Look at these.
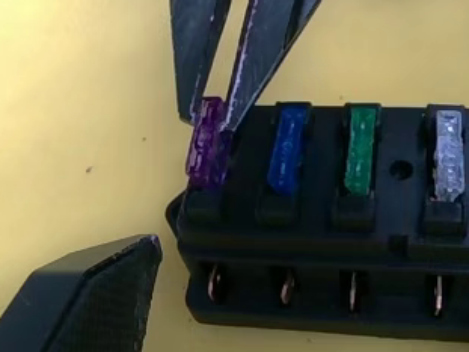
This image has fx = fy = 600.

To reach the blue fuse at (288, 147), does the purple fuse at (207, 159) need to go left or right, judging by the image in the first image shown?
right

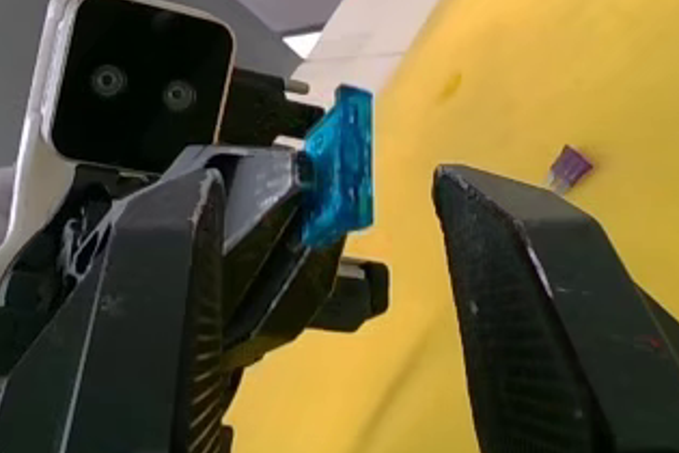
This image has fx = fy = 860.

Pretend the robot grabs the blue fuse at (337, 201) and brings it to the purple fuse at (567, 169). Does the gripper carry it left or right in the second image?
right

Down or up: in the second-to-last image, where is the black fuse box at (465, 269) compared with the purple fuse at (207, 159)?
down

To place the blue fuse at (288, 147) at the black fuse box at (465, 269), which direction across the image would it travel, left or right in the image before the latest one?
right

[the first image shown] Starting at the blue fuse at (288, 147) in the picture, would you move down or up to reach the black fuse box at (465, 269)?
down

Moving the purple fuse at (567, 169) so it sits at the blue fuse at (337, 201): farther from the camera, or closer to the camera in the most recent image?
closer

